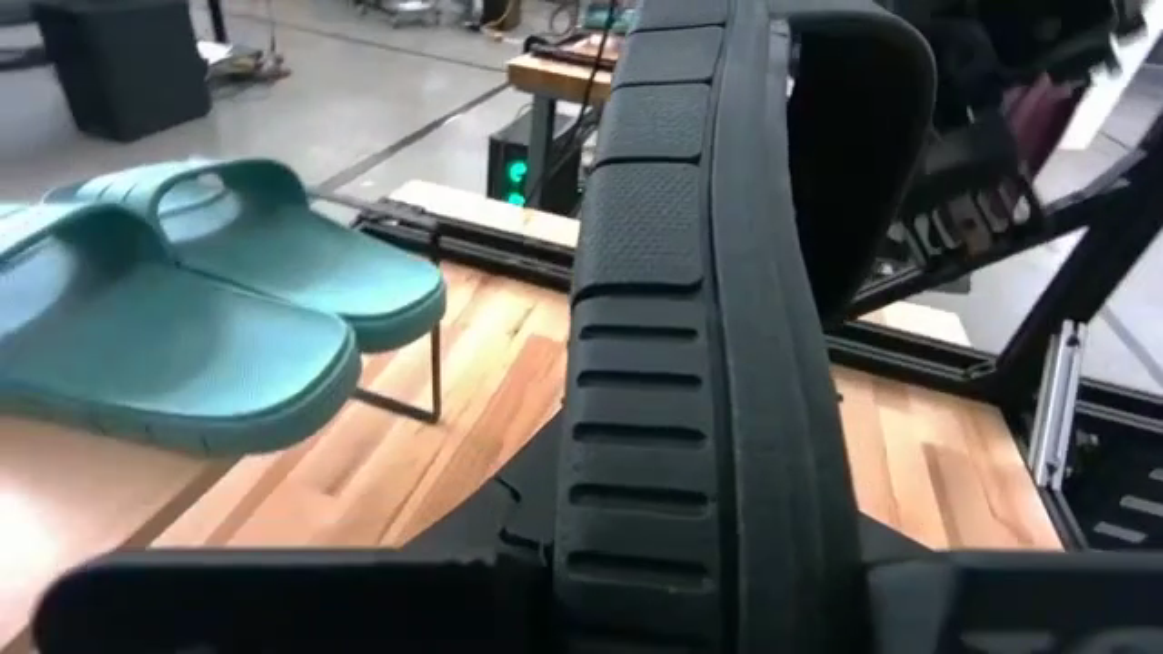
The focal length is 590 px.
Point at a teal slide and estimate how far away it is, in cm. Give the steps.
Pixel: (248, 235)
Opposite edges: (135, 169), (442, 314)
Size in the image = √((442 − 135)² + (314 − 169)²) = 340 px
True size ≈ 18.9 cm
Distance = focal length × true size ÷ size in the image = 590 × 18.9 ÷ 340 = 32.8 cm
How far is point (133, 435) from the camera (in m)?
0.245
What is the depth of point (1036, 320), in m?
0.563
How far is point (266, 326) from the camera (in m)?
0.287
